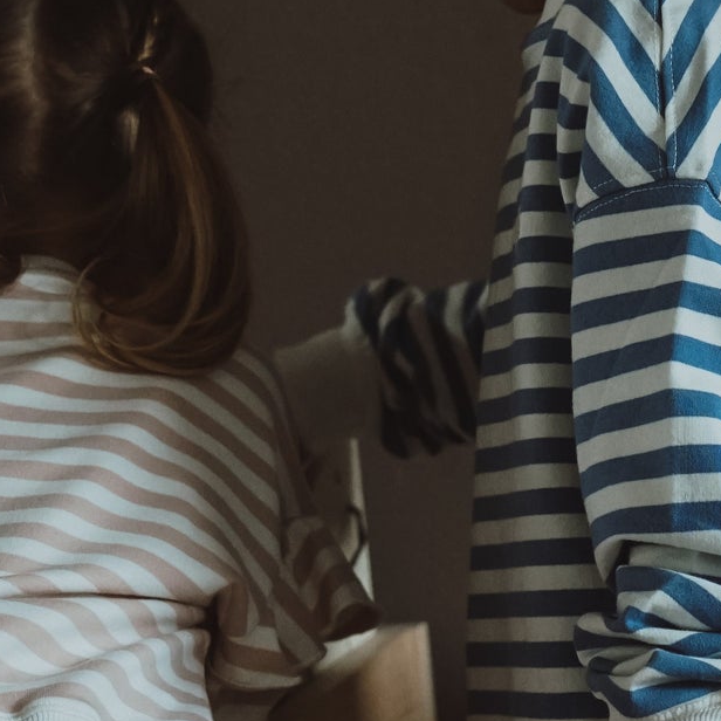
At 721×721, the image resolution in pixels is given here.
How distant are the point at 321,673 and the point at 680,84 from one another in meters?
0.46

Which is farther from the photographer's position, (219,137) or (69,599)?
(219,137)

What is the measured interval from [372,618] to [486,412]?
0.14 metres

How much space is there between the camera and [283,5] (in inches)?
55.7

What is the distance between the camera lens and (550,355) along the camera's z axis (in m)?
0.79

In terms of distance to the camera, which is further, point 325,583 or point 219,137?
point 219,137

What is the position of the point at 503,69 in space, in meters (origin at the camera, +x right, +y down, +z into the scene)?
(0.11, -0.22, 1.38)

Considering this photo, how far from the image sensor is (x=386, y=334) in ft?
3.48

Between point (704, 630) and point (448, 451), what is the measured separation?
0.72 m

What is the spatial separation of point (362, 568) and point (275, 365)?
1.02ft

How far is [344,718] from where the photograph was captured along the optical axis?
3.42ft

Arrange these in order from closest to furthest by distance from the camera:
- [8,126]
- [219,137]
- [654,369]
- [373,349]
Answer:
[654,369], [8,126], [373,349], [219,137]

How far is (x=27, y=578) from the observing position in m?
0.79

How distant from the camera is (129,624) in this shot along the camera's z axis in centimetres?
81

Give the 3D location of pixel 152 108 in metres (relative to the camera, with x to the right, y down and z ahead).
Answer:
(-0.10, -0.12, 0.92)

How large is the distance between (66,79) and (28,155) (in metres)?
0.04

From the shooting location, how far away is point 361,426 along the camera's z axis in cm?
111

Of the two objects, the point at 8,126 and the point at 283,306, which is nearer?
the point at 8,126

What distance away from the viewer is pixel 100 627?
79 centimetres

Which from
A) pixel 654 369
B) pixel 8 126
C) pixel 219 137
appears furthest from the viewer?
pixel 219 137

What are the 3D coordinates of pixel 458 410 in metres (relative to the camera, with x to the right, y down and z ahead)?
(0.06, 0.03, 1.04)

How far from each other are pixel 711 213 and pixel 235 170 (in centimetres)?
77

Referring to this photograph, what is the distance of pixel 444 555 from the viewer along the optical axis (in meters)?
1.43
